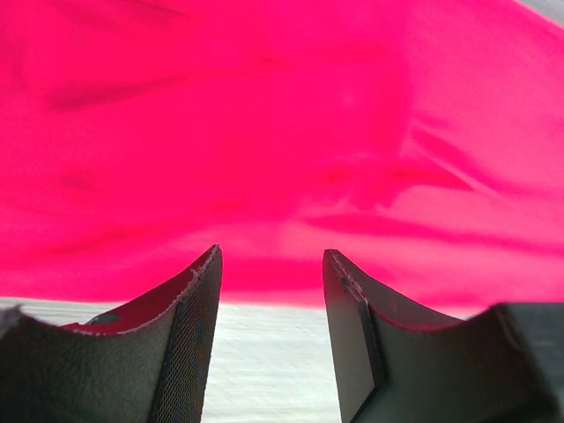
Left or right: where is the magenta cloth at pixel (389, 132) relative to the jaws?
right
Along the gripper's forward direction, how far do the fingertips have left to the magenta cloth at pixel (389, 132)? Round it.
about 9 centimeters
